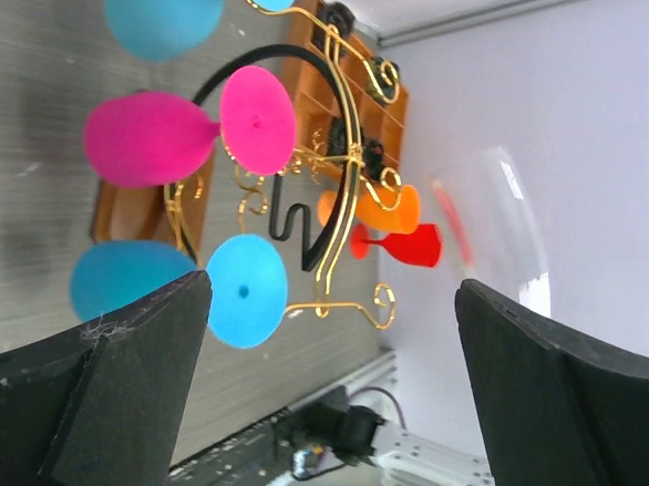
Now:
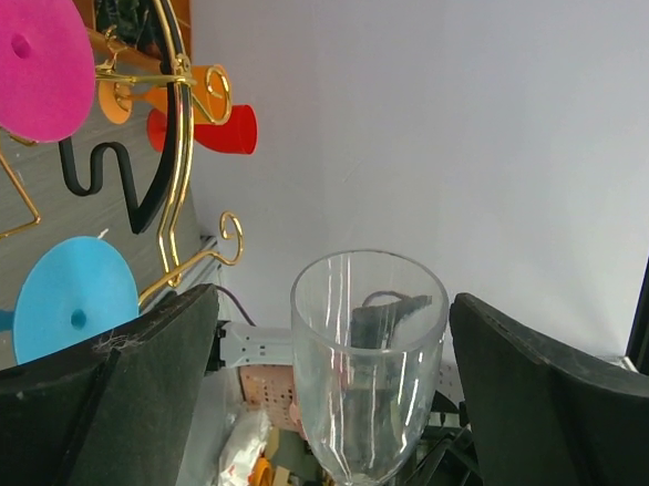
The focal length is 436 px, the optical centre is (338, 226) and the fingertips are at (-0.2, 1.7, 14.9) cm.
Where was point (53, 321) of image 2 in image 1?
[228, 287]
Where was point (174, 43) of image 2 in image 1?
[352, 134]
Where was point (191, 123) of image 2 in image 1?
[355, 193]
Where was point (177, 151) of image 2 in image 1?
[341, 211]
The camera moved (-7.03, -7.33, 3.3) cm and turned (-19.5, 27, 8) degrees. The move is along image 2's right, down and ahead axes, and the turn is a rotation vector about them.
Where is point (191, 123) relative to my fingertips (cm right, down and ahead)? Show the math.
In image 1: (355, 193)
Lens distortion: small
With the camera's turn undone = (355, 193) rotated by (19.5, -27, -8) degrees = (108, 32)
Parallax in y = 32 - 123 = -91 px
Pixels from centre = 32 - 226 = -194 px
Depth = (focal length · move down - pixels from centre · move ahead) / parallax = (436 · (-7.33) - (-194) · 3.3) / (-91) = (-3195.88 - (-640.2)) / (-91) = -2555.68 / (-91) = 28.1 cm
Right of the camera = (x - centre x) · depth / focal length = (191 - 338) · 28.1 / 436 = -9.5 cm
Down from the camera = (y - centre y) · depth / focal length = (123 - 226) · 28.1 / 436 = -6.6 cm
From the fingertips = (right, down, depth) - fingertips = (-9.5, -6.6, 28.1) - (-0.2, 1.7, 14.9) = (-9.3, -8.3, 13.2) cm
If I closed now, would that point be between the fingertips? no
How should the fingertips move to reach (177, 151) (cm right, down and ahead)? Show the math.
In image 1: (341, 211)
Lens distortion: small
With the camera's turn undone = (341, 211) rotated by (19.5, -27, -8) degrees = (94, 56)
Parallax in y = 56 - 151 = -95 px
Pixels from centre = 56 - 226 = -170 px
Depth = (focal length · move down - pixels from centre · move ahead) / parallax = (436 · (-7.33) - (-170) · 3.3) / (-95) = (-3195.88 - (-561)) / (-95) = -2634.88 / (-95) = 27.7 cm
Right of the camera = (x - centre x) · depth / focal length = (177 - 338) · 27.7 / 436 = -10.2 cm
Down from the camera = (y - centre y) · depth / focal length = (151 - 226) · 27.7 / 436 = -4.8 cm
From the fingertips = (right, down, depth) - fingertips = (-10.2, -4.8, 27.7) - (-0.2, 1.7, 14.9) = (-10.0, -6.5, 12.8) cm
If I closed now, would that point be between the fingertips? no
